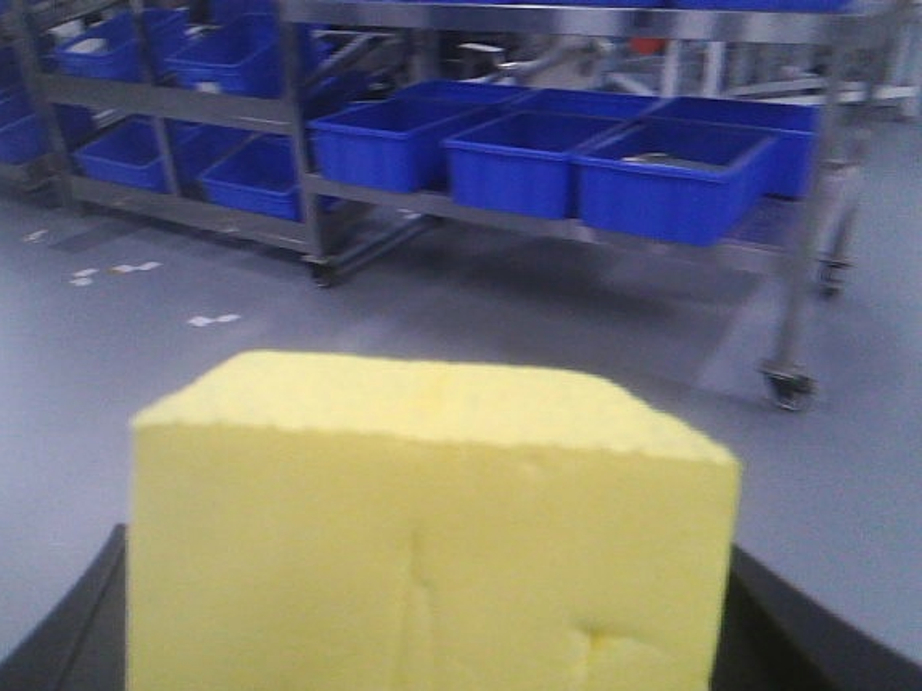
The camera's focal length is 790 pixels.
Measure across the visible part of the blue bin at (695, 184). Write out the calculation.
Real size: about 45.0 cm
Edge pixels: (580, 174), (763, 190)
Apparent size = sqrt((763 - 580)^2 + (190 - 174)^2) = 184 px
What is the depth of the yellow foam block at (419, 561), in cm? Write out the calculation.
Real size: about 6.3 cm
Edge pixels: (129, 561), (726, 561)
Apparent size = 726 - 129 = 597 px
Depth = focal length * real size / apparent size = 790 * 6.3 / 597 = 8.3 cm
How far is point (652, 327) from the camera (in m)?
2.279
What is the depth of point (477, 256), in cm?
269.9
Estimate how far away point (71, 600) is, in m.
0.098
